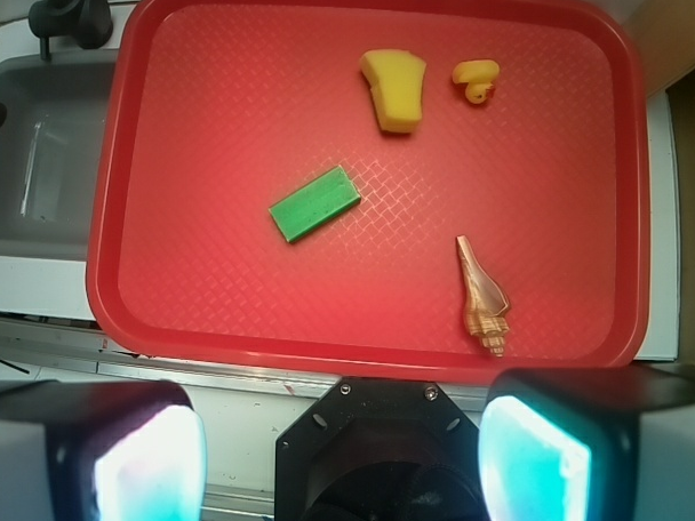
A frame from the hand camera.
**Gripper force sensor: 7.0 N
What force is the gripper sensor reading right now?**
7.0 N

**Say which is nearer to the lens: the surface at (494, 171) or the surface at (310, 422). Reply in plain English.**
In the depth comparison of the surface at (494, 171) and the surface at (310, 422), the closer one is the surface at (310, 422).

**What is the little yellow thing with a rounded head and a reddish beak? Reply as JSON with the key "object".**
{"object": "toy duck"}

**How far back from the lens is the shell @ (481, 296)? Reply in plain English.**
Along the camera's viewing axis, the shell @ (481, 296) is 27.0 cm out.

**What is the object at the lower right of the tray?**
It is a long, pointed seashell.

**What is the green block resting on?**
The green block is resting on a red tray.

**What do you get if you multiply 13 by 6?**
78

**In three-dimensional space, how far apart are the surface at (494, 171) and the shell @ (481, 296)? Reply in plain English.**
The distance of the surface at (494, 171) from the shell @ (481, 296) is about 10.0 cm.

